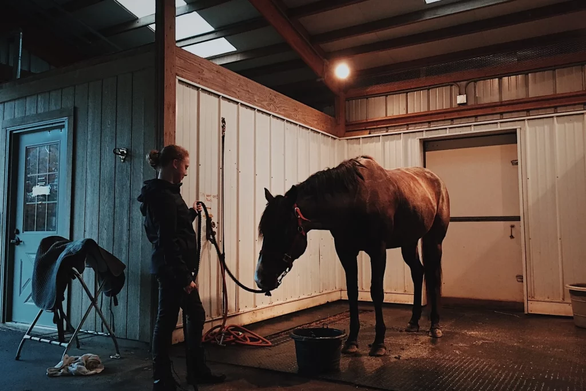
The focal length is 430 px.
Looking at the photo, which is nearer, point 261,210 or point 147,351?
point 147,351

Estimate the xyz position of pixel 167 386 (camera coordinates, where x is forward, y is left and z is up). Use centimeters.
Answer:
(251, 73, -111)

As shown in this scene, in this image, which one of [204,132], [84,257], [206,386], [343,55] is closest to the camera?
[206,386]

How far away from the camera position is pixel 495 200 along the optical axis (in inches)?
236

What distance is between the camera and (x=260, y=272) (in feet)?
10.2

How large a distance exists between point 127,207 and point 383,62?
4424 millimetres

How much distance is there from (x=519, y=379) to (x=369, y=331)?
170 centimetres

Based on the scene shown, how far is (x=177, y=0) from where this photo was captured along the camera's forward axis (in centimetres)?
539

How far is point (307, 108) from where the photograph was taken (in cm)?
619

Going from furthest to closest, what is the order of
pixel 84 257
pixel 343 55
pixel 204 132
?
pixel 343 55 → pixel 204 132 → pixel 84 257

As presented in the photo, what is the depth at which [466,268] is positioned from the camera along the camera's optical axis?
20.0 ft

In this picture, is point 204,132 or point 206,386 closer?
point 206,386

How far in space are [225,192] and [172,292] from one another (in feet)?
6.83

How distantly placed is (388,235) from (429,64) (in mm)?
3648

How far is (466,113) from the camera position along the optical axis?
601cm

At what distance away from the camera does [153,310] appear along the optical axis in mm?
3711

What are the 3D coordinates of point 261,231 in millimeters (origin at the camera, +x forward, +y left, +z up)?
(3195, 235, -266)

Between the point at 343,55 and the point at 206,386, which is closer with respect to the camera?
the point at 206,386

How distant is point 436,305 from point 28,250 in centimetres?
444

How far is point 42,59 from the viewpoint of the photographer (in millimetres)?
6293

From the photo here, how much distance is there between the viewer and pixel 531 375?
3035mm

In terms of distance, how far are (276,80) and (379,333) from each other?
4.87 m

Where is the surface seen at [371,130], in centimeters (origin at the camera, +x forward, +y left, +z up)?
(670, -122, 100)
